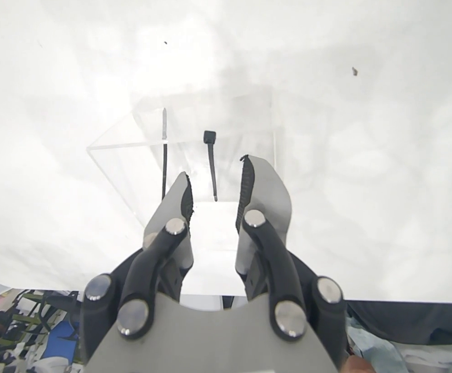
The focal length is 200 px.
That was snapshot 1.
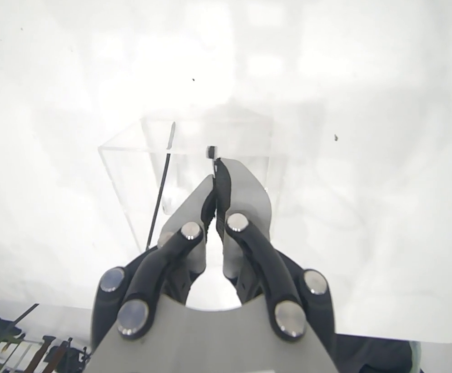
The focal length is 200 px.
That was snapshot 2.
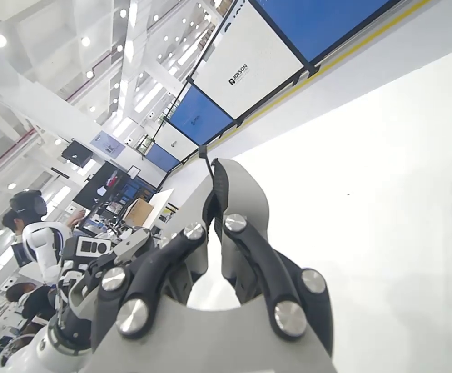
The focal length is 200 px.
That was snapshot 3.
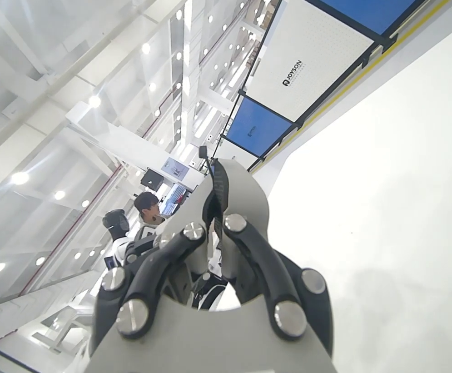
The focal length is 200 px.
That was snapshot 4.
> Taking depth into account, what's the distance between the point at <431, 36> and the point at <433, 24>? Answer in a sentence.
Going straight from the point at <431, 36> to the point at <433, 24> covers 98 mm.
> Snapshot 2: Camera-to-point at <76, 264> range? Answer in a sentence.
The estimated depth of the point at <76, 264> from the camera is 279 mm.
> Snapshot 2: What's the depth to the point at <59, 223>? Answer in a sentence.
In camera coordinates, the point at <59, 223> has a depth of 226 mm.
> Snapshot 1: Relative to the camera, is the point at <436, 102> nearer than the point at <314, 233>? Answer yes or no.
Yes.
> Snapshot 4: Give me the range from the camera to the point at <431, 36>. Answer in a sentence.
The point at <431, 36> appears at a camera distance of 1164 mm.
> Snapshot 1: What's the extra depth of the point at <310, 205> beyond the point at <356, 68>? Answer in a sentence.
Measured from the camera, the point at <310, 205> sits behind the point at <356, 68> by 69 mm.
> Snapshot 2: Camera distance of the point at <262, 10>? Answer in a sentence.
The estimated depth of the point at <262, 10> from the camera is 88 mm.
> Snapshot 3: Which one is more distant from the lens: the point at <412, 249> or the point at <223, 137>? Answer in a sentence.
Between the point at <223, 137> and the point at <412, 249>, the one that lies farther from the camera is the point at <223, 137>.
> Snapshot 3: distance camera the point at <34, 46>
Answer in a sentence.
The point at <34, 46> has a depth from the camera of 3149 mm.
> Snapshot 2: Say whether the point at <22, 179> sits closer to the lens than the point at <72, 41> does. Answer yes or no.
No.
